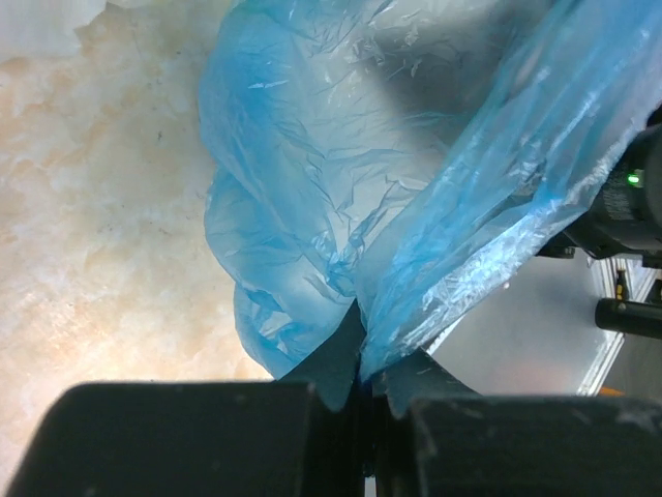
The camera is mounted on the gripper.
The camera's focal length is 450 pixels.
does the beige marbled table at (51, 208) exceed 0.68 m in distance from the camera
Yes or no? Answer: No
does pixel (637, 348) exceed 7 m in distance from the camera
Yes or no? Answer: No
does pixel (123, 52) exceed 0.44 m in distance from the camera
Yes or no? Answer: No
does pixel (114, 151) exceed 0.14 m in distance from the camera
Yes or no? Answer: Yes
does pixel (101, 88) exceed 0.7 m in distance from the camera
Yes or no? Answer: No
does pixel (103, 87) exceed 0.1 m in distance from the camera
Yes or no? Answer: Yes
